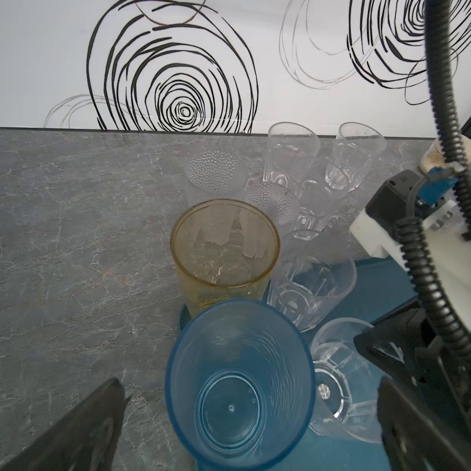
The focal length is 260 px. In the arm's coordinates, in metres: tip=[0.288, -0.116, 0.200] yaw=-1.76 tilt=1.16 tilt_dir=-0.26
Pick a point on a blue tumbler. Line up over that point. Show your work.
Blue tumbler: pixel (239, 375)
Where the gripper would land: (212, 441)
Gap right in the picture ≈ 0.023 m
Gap up in the picture ≈ 0.051 m
Picture right, in the arm's axes = (cos(yaw), sin(yaw)) = (cos(-1.76), sin(-1.76)) = (-0.188, -0.982)
Picture up, in the arm's axes = (-sin(yaw), cos(yaw)) = (0.982, -0.188)
Move = gap right × picture right + gap up × picture up = 0.023 × (-0.188, -0.982) + 0.051 × (0.982, -0.188) = (0.046, -0.032) m
Goal = tip + move = (0.288, -0.116) + (0.046, -0.032) = (0.334, -0.148) m
Length of the move = √(0.046² + (-0.032)²) = 0.056 m
Lined up before the move (within 0.02 m)? 0.056 ≥ 0.02, so no
